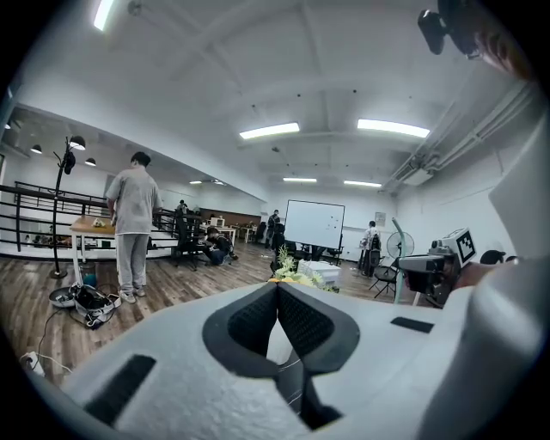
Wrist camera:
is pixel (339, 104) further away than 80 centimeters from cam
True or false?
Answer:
True.
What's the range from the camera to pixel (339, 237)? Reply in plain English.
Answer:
Depth: 245 centimeters.
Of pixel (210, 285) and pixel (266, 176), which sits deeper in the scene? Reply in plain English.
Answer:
Pixel (266, 176), it's more distant.
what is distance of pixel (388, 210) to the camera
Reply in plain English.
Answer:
Around 417 centimeters.
